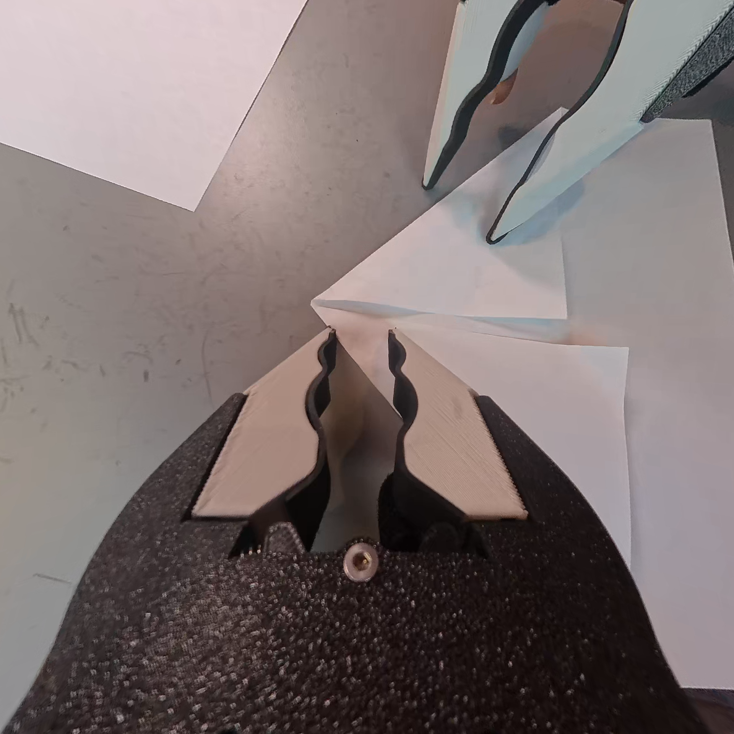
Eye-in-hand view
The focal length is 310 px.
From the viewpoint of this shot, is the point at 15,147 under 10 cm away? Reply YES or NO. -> NO
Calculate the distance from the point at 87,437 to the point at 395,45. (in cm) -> 27.6
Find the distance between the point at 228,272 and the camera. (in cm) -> 16.1
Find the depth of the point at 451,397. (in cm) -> 9.6
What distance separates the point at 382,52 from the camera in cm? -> 18.6
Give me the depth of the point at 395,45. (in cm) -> 18.7
